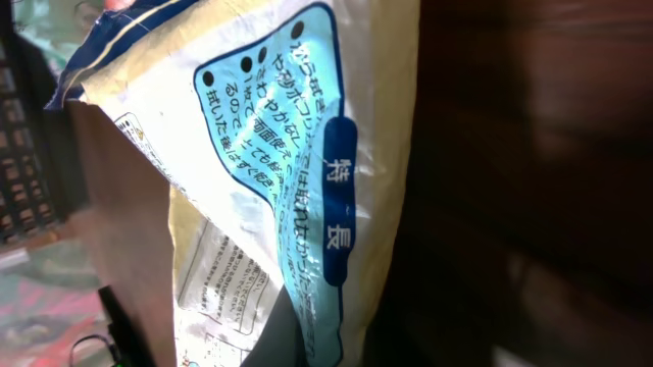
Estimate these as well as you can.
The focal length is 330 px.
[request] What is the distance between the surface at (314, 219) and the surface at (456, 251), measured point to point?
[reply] 4 cm
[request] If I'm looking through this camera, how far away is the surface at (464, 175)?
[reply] 7 cm
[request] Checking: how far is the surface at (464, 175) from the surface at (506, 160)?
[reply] 1 cm
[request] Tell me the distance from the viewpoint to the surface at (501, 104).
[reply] 6 cm
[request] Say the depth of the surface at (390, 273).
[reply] 10 cm
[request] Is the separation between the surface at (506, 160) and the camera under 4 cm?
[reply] no
